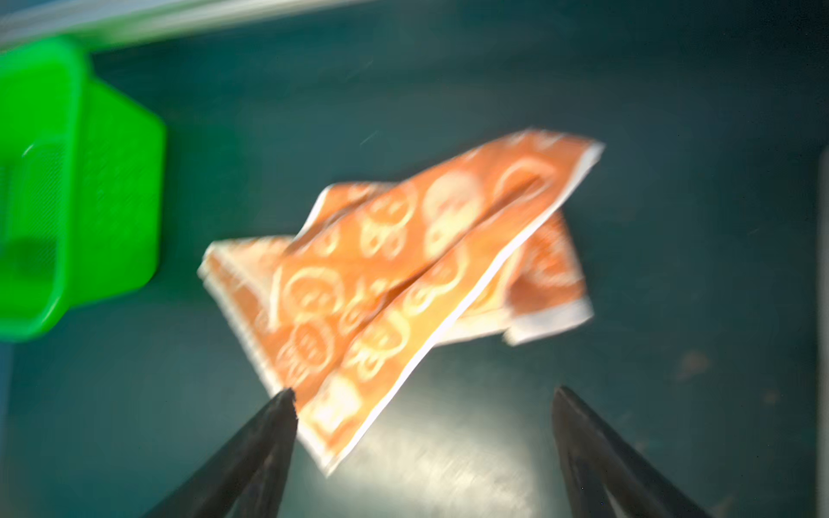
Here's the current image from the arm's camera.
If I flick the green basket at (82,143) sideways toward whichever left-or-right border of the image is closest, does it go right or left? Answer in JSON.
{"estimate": "left"}
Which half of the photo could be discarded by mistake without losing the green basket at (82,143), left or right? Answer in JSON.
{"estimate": "right"}
